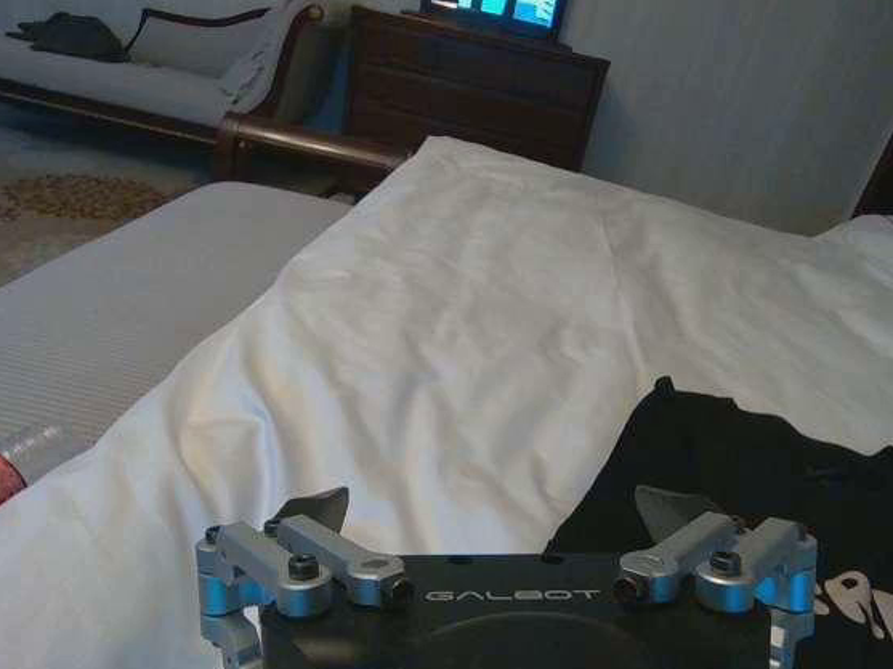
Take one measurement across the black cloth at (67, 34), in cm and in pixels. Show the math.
True size ≈ 47.2 cm
Opposite edges: (20, 26), (119, 43)
Apparent size = sqrt((119 - 20)^2 + (43 - 26)^2) = 100 px
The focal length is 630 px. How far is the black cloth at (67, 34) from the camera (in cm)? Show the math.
Depth = focal length * true size / apparent size = 630 * 47.2 / 100 = 297.4 cm
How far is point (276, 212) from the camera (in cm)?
139.4
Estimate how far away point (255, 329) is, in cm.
57.3
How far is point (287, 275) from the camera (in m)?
0.733
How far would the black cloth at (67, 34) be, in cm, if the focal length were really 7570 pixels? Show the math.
Depth = focal length * true size / apparent size = 7570 * 47.2 / 100 = 3573.0 cm
